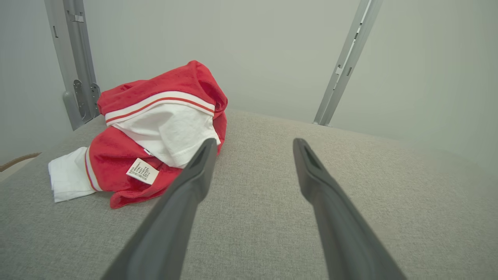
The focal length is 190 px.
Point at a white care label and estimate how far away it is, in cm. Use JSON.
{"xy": [142, 171], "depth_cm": 22.6}
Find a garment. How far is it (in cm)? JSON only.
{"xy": [163, 111], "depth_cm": 22.7}
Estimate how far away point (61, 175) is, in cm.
22.5
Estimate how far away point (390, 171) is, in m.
0.378
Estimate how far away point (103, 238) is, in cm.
19.0
